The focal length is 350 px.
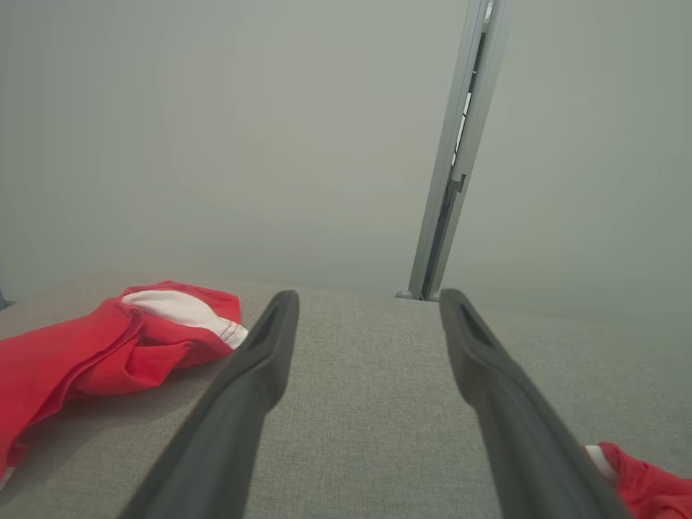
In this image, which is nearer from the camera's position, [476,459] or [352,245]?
[476,459]

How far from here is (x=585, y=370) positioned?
34.4 centimetres

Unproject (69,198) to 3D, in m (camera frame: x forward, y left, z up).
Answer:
(0.736, 0.540, 0.120)

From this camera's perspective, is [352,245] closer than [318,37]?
No

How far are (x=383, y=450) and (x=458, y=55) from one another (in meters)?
0.613

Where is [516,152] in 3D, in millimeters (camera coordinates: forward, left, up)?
(643, -320, 201)

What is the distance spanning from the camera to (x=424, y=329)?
1.281 feet

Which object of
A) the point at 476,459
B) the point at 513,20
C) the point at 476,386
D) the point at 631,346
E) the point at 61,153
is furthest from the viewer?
the point at 61,153

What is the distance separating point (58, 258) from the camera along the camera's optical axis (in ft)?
2.597

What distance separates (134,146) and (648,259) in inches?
41.03

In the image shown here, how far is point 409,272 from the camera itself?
2.446ft

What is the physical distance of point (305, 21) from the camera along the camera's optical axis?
1.932ft

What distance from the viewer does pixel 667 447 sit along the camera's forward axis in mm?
252

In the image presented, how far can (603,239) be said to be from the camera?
681mm

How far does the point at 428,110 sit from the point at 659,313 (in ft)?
2.247

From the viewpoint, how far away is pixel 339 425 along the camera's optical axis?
0.830 ft

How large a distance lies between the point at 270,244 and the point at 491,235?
0.451 m

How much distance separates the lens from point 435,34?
0.581 meters

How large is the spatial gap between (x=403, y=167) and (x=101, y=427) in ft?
1.899

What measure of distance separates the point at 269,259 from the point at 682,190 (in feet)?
2.734

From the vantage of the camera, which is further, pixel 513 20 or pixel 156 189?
pixel 156 189

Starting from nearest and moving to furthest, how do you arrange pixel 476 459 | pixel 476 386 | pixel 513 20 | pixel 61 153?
pixel 476 386, pixel 476 459, pixel 513 20, pixel 61 153

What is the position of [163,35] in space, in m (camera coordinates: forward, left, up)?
(0.612, 0.297, 0.368)
